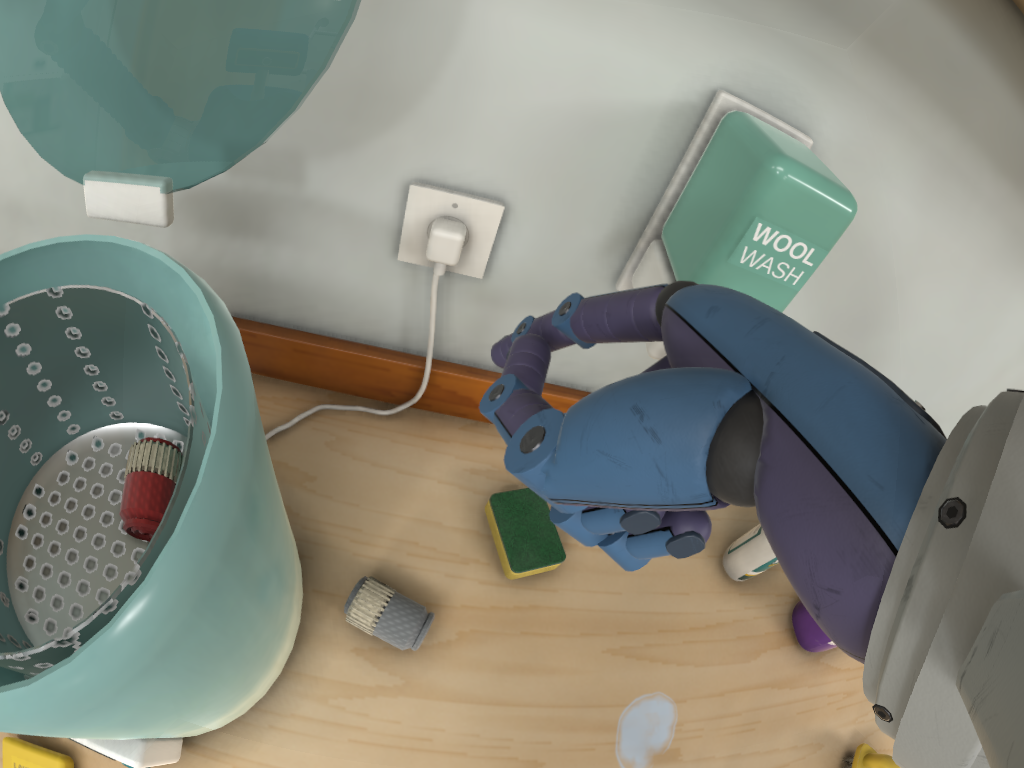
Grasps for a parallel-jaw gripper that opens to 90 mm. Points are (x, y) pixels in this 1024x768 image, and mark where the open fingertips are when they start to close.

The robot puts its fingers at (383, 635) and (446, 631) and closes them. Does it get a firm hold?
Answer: No

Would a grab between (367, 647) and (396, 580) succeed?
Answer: Yes

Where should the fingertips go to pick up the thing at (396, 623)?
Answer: [[370, 647], [404, 589]]

